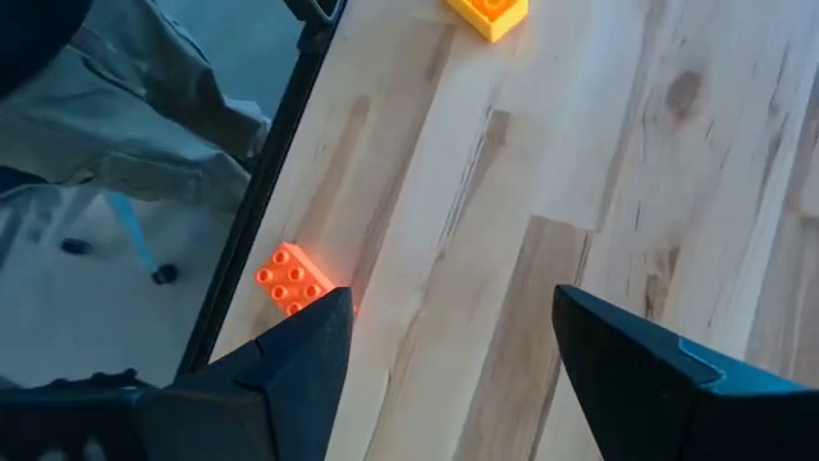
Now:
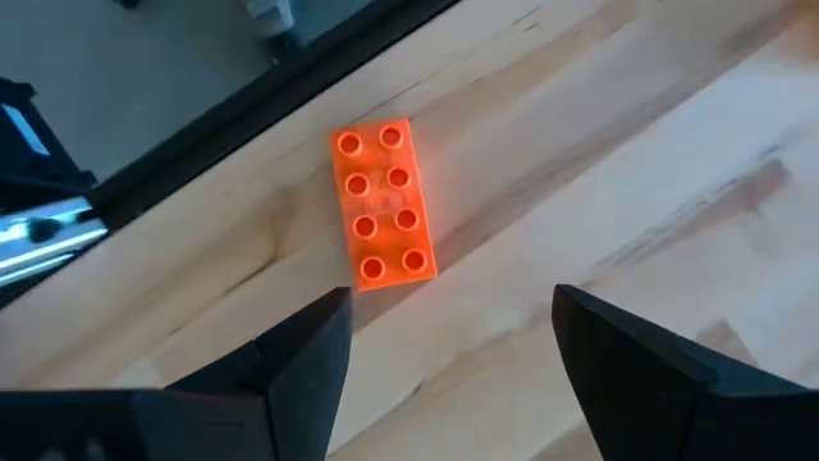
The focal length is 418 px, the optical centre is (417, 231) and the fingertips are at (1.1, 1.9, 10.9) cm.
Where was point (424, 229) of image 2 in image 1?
[323, 289]
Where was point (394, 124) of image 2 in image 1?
[279, 249]
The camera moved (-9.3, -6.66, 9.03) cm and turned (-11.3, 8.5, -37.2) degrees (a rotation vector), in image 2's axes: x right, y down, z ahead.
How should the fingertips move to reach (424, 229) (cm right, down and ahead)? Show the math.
Match in image 1: (323, 289)
Lens distortion: small
Corrected for the turn = (323, 289) rotated by (11.3, -8.5, 37.2) degrees = (268, 120)
Parallax in x = 268 − 424 = -156 px
Pixels from centre = 268 − 417 = -149 px
Depth = (focal length × move right − pixels from centre × move ahead) ÷ parallax = (418 × (-9.3) − (-149) × 9.03) ÷ (-156) = (-3887.4 − (-1345.47)) ÷ (-156) = -2541.93 ÷ (-156) = 16.3 cm
Right of the camera = (x − centre x) × depth ÷ focal length = (424 − 417) × 16.3 ÷ 418 = 0.3 cm
Down from the camera = (y − centre y) × depth ÷ focal length = (229 − 231) × 16.3 ÷ 418 = -0.1 cm
From the fingertips = (right, down, depth) − fingertips = (0.3, -0.1, 16.3) − (1.1, 1.9, 10.9) = (-0.8, -2.0, 5.4) cm
Between the fingers? no
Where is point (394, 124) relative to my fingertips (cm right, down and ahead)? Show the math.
Match in image 1: (279, 249)
Lens distortion: small
Corrected for the turn = (279, 249) rotated by (11.3, -8.5, 37.2) degrees = (251, 53)
Parallax in x = 251 − 394 = -143 px
Pixels from centre = 251 − 417 = -166 px
Depth = (focal length × move right − pixels from centre × move ahead) ÷ parallax = (418 × (-9.3) − (-166) × 9.03) ÷ (-143) = (-3887.4 − (-1498.98)) ÷ (-143) = -2388.42 ÷ (-143) = 16.7 cm
Right of the camera = (x − centre x) × depth ÷ focal length = (394 − 417) × 16.7 ÷ 418 = -0.9 cm
Down from the camera = (y − centre y) × depth ÷ focal length = (124 − 231) × 16.7 ÷ 418 = -4.3 cm
From the fingertips = (right, down, depth) − fingertips = (-0.9, -4.3, 16.7) − (1.1, 1.9, 10.9) = (-2.0, -6.2, 5.8) cm
Between the fingers? no
